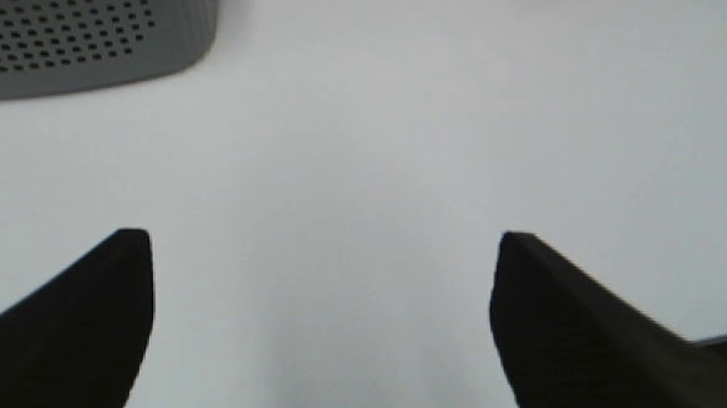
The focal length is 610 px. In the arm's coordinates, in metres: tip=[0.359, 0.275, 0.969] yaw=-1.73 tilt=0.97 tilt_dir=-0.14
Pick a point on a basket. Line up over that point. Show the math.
Basket: at (69, 5)
Going straight down, the gripper lands: below the image
Offset right in the image ≈ -0.163 m
Offset up in the image ≈ 0.235 m
Image right, in the arm's axes = (cos(yaw), sin(yaw)) = (cos(-1.73), sin(-1.73)) = (-0.159, -0.987)
Image up, in the arm's axes = (-sin(yaw), cos(yaw)) = (0.987, -0.159)
Move = offset right · image right + offset up · image up = -0.163 · (-0.159, -0.987) + 0.235 · (0.987, -0.159) = (0.258, 0.124) m
New position = tip + move = (0.359, 0.275) + (0.258, 0.124) = (0.617, 0.399) m
Distance to move = √(0.258² + 0.124²) = 0.286 m
Lined up already (within 0.02 m)? 0.286 ≥ 0.02, so no
